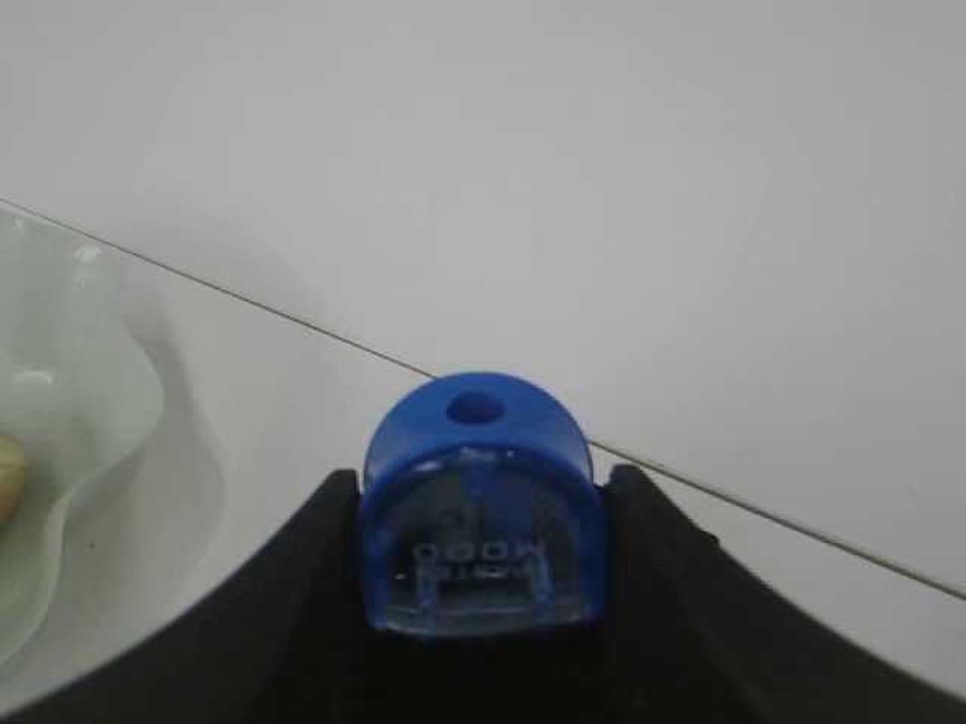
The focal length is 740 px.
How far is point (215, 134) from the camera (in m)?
0.410
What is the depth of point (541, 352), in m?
0.319
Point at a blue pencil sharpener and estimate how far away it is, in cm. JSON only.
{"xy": [480, 524], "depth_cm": 10.4}
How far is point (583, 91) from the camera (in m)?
0.436
